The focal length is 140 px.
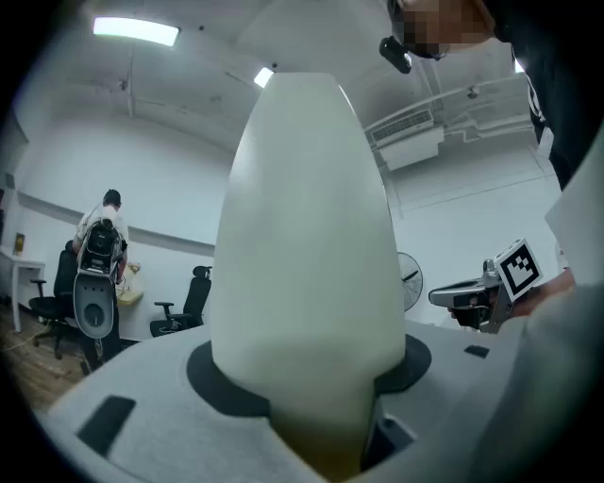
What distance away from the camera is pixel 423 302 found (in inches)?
63.30

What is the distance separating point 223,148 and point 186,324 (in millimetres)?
2504

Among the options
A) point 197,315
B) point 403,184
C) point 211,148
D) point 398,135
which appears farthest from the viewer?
point 403,184

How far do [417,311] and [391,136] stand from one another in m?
2.50

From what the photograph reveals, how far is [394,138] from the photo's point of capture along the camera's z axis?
1.52 meters

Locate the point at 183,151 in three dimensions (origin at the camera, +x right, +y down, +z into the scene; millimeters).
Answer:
(-1748, -1302, 1473)

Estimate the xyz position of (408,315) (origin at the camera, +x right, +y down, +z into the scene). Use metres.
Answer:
(1.518, 1.093, 1.701)

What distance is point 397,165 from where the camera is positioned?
1913 mm

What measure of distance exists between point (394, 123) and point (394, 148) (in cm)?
36.8

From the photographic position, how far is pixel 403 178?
6.661 feet

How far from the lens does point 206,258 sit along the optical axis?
1701 millimetres

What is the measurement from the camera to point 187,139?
4.912 feet

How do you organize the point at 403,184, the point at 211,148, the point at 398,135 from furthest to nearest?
the point at 403,184 > the point at 211,148 > the point at 398,135

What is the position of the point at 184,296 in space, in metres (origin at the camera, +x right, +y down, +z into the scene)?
(-1.531, 0.700, 1.427)

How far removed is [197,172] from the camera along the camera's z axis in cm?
162.6

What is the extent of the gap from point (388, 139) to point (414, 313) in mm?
2512

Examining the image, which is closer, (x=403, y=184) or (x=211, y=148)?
(x=211, y=148)

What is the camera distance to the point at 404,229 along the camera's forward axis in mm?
1955

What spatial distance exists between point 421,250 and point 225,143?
11.173ft

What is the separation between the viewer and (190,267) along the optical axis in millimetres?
1541

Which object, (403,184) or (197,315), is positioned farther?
(403,184)

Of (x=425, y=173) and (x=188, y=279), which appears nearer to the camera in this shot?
(x=188, y=279)

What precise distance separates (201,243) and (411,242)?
9.869 feet
